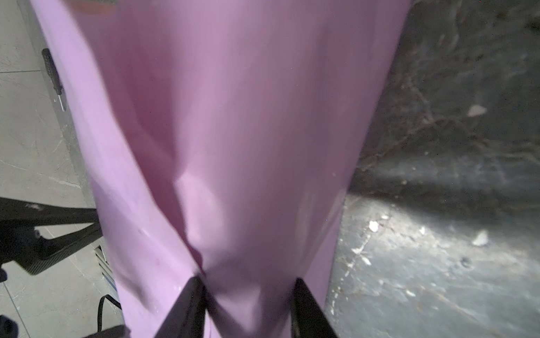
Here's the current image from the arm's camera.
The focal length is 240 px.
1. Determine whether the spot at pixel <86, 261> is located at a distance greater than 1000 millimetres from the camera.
No
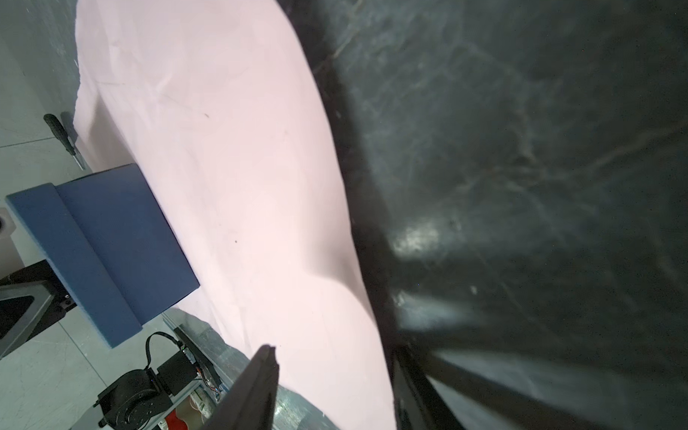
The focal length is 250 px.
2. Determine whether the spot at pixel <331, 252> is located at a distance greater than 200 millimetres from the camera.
No
